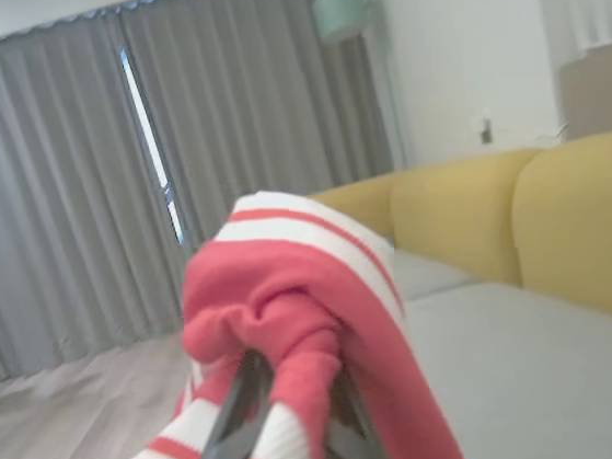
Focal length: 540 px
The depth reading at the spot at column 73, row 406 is 8.0 feet.
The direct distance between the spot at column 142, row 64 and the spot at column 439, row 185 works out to 7.3 feet.
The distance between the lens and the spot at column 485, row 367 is 3.0 feet.
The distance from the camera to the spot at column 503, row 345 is 3.2 feet.
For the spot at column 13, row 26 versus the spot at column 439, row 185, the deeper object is the spot at column 13, row 26.
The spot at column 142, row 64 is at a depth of 11.4 feet.
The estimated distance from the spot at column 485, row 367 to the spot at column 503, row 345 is 0.3 feet.
